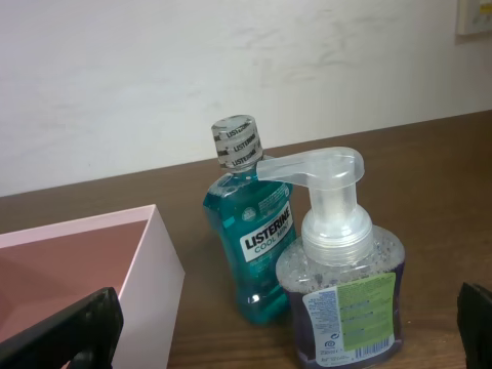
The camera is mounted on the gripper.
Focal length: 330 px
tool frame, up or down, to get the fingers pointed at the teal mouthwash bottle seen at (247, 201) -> down
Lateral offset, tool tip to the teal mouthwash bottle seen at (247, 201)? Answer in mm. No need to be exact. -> 24 mm to the left
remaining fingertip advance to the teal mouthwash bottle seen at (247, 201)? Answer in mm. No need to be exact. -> 137 mm
